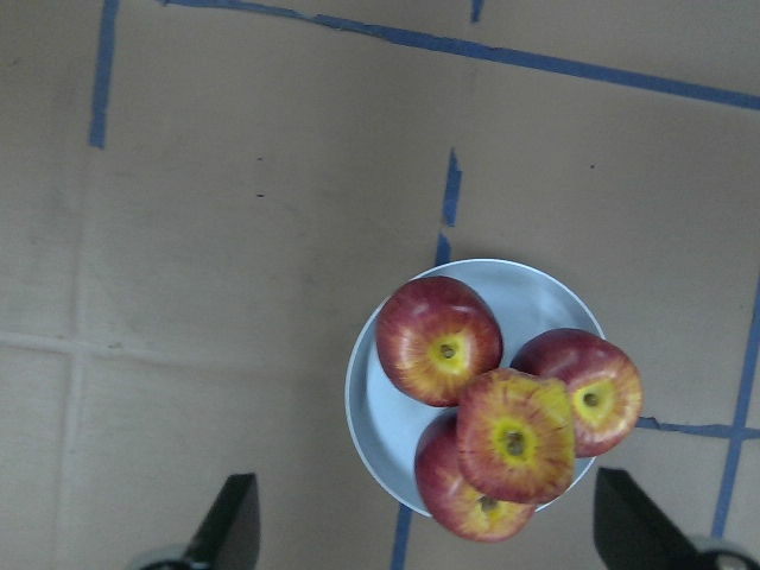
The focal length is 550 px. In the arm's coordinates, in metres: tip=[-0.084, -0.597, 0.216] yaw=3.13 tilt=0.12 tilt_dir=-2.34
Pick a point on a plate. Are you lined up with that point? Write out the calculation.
Plate: pixel (529, 302)
Where the gripper would land: (378, 367)
Error right in the image ≈ 0.105 m
Error up in the image ≈ 0.041 m
Image right, in the arm's axes = (cos(yaw), sin(yaw)) = (cos(3.13), sin(3.13)) = (-1.000, 0.012)
Image up, in the arm's axes = (-sin(yaw), cos(yaw)) = (-0.012, -1.000)
Move = error right × image right + error up × image up = 0.105 × (-1.000, 0.012) + 0.041 × (-0.012, -1.000) = (-0.105, -0.040) m
Goal = tip + move = (-0.084, -0.597) + (-0.105, -0.040) = (-0.189, -0.637) m
Distance to move = √((-0.105)² + (-0.040)²) = 0.112 m
Lined up (within 0.02 m)? 0.112 ≥ 0.02, so no
